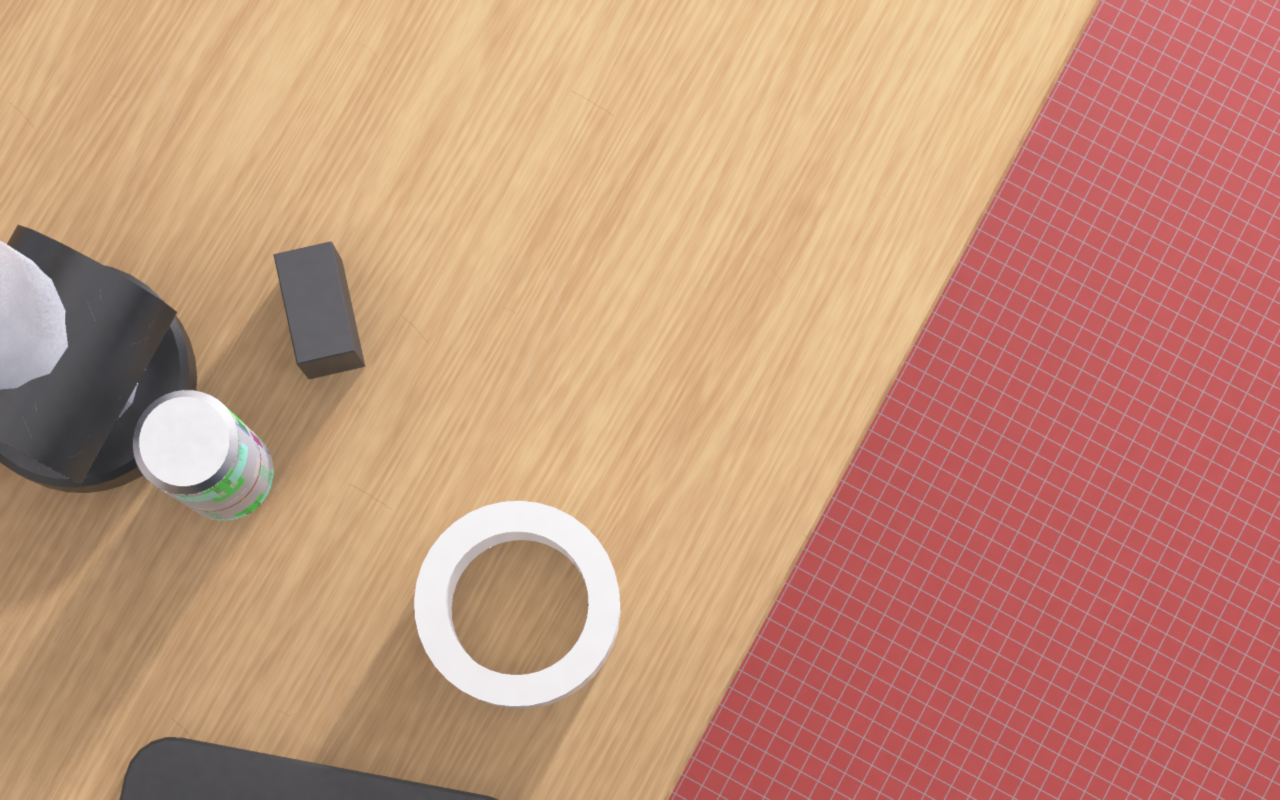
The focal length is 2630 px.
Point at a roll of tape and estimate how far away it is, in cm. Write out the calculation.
Pixel: (487, 535)
Endpoints: (425, 558), (610, 650)
Apparent size = sqrt((610 - 425)^2 + (650 - 558)^2) = 207 px
Real size: about 10.9 cm
Depth = focal length * real size / apparent size = 2630 * 10.9 / 207 = 138.5 cm
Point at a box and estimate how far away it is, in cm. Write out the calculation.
Pixel: (319, 310)
Endpoints: (305, 247), (332, 373)
Apparent size = sqrt((332 - 305)^2 + (373 - 247)^2) = 129 px
Real size: about 7.1 cm
Depth = focal length * real size / apparent size = 2630 * 7.1 / 129 = 144.8 cm
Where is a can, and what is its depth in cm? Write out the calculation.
Pixel: (203, 455)
Endpoints: (175, 498), (232, 413)
Apparent size = sqrt((232 - 175)^2 + (498 - 413)^2) = 102 px
Real size: about 5.1 cm
Depth = focal length * real size / apparent size = 2630 * 5.1 / 102 = 131.5 cm
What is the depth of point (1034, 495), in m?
2.12
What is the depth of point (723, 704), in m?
2.09
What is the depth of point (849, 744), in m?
2.09
